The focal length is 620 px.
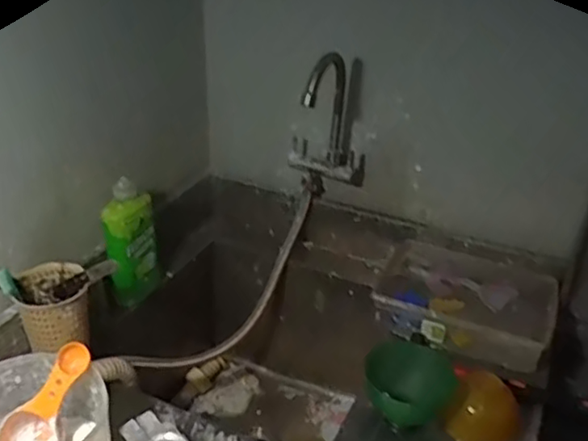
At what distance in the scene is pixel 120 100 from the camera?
3.527ft

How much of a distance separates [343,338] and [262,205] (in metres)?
0.30

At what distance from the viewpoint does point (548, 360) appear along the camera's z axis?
2.893 ft

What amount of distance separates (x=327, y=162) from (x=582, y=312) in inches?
18.88

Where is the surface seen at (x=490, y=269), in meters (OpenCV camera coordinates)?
(0.332, 0.083, 1.049)

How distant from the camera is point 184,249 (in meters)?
1.17

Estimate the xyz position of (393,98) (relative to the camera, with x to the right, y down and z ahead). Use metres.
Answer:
(0.168, -0.205, 1.046)

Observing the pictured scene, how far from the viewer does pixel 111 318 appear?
38.76 inches

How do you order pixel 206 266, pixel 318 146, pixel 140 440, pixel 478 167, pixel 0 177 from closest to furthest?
pixel 140 440
pixel 0 177
pixel 478 167
pixel 318 146
pixel 206 266

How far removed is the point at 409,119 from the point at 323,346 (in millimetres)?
470

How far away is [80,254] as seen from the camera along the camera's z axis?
973mm

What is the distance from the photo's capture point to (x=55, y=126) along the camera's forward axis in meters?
0.97

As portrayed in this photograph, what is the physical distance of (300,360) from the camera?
1253 mm

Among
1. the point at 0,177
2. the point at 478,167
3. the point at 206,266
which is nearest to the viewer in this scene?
the point at 0,177

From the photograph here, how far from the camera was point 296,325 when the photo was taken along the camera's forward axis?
121.5 cm

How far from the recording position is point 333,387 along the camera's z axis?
1245 mm

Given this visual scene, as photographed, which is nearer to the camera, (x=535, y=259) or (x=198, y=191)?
(x=535, y=259)

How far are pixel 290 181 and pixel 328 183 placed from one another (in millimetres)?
81

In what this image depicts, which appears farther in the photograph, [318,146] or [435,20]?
[318,146]

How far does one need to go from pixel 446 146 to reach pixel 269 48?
35.2 centimetres

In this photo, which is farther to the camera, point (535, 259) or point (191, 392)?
point (191, 392)

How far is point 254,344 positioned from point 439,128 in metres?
0.58

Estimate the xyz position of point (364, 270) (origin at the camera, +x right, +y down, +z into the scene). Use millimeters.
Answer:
(131, 92, 1150)
